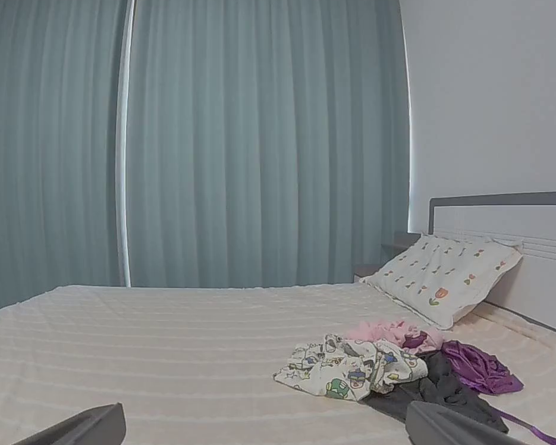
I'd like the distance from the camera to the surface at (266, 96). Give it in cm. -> 182.1 centimeters
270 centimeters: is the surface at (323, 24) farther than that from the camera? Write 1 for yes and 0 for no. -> 0
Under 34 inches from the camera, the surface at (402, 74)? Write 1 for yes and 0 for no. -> 0
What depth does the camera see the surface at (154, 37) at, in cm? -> 175.6 centimeters
